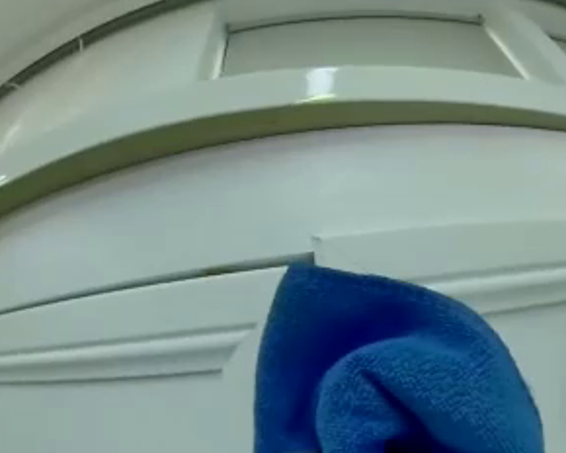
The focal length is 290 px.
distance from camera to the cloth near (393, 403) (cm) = 7
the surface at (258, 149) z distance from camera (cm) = 20
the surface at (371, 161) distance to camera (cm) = 18
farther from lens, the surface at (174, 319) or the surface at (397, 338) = surface at (174, 319)
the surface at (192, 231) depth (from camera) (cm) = 18
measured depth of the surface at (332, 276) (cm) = 10
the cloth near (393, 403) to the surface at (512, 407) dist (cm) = 4
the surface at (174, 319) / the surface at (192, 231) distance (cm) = 5
